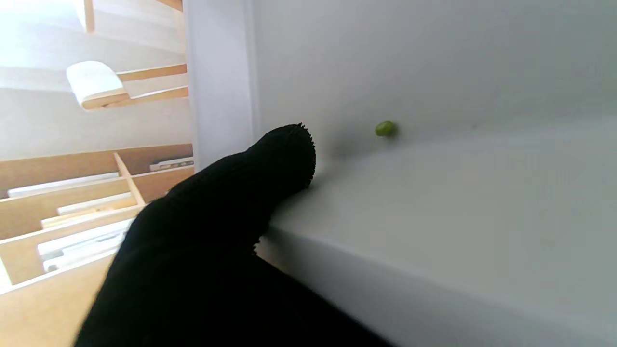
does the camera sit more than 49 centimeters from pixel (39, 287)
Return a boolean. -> false
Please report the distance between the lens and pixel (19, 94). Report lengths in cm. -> It's about 23.2 centimeters away.
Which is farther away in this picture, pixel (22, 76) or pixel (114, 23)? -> Pixel (114, 23).
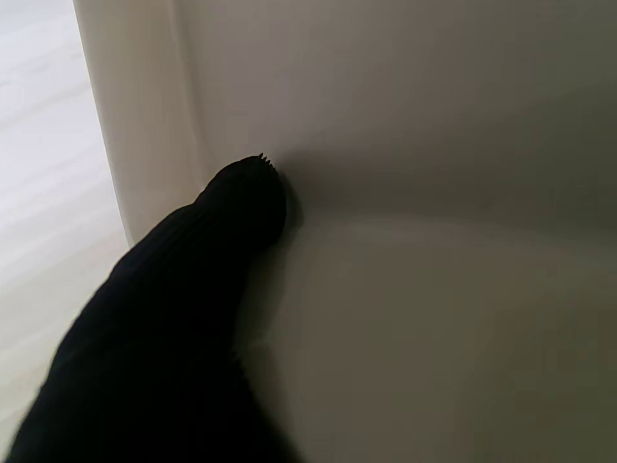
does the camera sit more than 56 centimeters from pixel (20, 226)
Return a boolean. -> false
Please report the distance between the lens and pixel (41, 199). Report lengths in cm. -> It's about 23.5 centimeters away.
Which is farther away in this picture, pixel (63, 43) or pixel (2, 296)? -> Pixel (63, 43).
